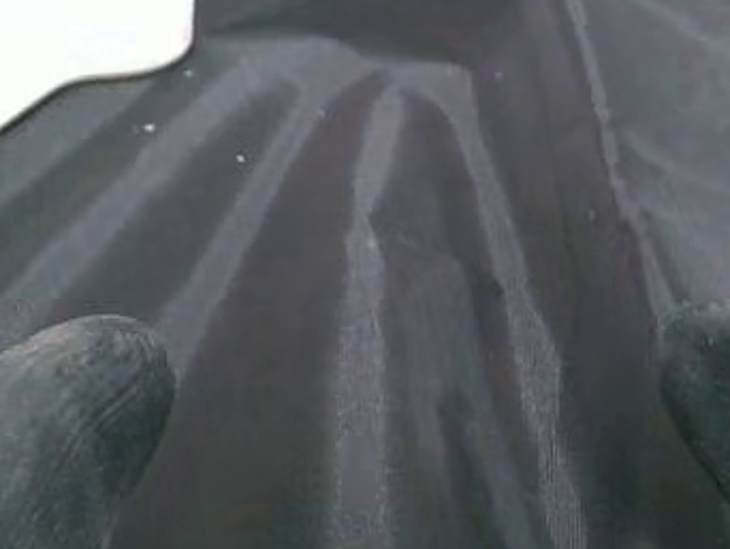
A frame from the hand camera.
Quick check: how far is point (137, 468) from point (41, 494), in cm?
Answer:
2 centimetres
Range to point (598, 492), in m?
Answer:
0.12 metres
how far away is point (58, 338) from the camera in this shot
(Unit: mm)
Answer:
89 millimetres
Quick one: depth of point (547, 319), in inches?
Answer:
6 inches
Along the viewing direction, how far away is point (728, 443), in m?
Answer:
0.09 metres
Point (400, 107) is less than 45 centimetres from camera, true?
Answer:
Yes
